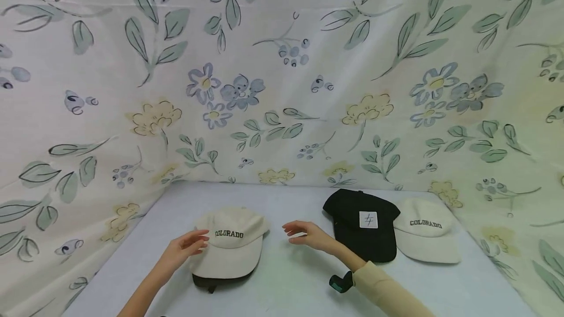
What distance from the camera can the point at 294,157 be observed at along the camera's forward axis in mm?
683

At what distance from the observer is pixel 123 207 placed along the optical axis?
57.7 cm

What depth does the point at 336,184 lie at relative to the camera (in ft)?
2.544

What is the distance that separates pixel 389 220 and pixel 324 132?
0.345m

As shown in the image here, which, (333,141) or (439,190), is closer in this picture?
(333,141)

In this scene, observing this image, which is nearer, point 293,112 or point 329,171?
point 293,112

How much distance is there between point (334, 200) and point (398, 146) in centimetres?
27.6

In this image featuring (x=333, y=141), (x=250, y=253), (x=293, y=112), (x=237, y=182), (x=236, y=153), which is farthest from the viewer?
(x=237, y=182)

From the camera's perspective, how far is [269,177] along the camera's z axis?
0.760 metres

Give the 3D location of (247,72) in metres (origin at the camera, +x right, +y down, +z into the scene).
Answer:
(-0.087, -0.237, 0.508)

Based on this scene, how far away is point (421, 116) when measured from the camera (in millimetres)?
581

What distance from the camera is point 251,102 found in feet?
1.879

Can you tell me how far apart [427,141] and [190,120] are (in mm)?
718

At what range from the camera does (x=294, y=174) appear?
75.1 cm

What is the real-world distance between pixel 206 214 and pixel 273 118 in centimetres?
38.2

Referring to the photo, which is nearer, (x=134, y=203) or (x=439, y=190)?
(x=134, y=203)

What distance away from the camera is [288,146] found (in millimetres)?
658

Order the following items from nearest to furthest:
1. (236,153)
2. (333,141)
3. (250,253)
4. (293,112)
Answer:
(250,253) < (293,112) < (333,141) < (236,153)

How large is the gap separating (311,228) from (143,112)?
1.722 feet

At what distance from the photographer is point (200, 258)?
50.2cm

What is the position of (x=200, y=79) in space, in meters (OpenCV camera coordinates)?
(-0.214, -0.230, 0.536)

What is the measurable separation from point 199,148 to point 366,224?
55.8cm

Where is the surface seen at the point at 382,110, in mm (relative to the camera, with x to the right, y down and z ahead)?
(275, -147, 567)
